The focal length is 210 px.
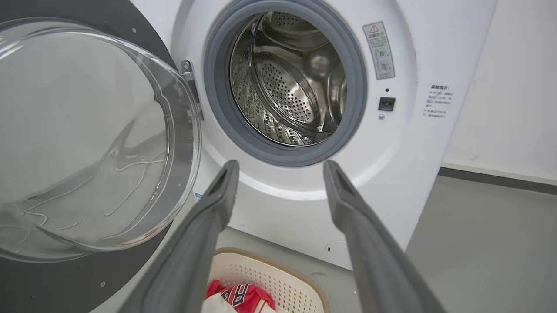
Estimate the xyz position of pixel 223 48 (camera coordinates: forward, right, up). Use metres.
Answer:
(0.441, -0.108, 0.219)

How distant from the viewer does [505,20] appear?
1.936 ft

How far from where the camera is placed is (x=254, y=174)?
55.7 centimetres

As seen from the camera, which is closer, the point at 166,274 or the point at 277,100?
the point at 166,274

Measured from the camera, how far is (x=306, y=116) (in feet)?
2.684

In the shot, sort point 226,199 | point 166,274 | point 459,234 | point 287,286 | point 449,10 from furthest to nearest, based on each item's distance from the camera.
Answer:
point 459,234 > point 287,286 > point 449,10 > point 226,199 > point 166,274

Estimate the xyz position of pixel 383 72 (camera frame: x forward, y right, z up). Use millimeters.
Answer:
(324, 164, 125)

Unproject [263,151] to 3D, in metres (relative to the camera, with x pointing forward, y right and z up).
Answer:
(0.516, -0.029, 0.006)

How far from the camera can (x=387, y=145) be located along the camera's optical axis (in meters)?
0.371

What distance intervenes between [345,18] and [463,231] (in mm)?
771

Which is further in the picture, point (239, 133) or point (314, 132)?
point (314, 132)

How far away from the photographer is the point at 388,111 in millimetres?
347

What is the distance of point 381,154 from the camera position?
383mm

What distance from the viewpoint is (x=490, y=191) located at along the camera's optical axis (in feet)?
2.626

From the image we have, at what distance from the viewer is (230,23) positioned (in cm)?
39.3

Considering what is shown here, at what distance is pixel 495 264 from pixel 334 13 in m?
0.793

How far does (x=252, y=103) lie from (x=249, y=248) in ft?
1.625

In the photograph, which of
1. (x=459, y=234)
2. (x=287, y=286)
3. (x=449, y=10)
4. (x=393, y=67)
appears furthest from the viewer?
(x=459, y=234)

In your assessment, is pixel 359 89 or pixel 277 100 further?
pixel 277 100

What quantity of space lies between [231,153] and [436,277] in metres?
0.647

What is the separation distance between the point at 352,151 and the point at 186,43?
0.411 m

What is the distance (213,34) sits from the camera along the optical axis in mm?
416

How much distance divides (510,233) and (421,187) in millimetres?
605
